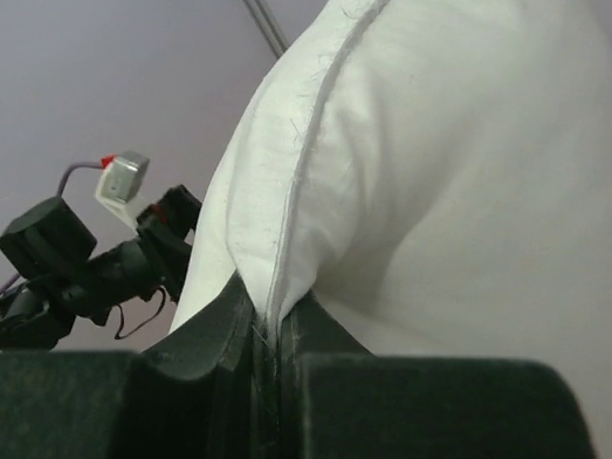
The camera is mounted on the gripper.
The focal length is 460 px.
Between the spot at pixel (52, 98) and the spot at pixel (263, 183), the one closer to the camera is the spot at pixel (263, 183).
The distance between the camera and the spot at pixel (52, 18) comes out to 28.8 in.
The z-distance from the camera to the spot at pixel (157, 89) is 33.4 in.
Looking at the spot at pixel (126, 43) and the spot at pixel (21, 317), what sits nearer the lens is the spot at pixel (21, 317).
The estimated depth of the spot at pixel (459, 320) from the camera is 7.1 in.
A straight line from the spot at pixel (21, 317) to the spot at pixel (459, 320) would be 17.1 in long.
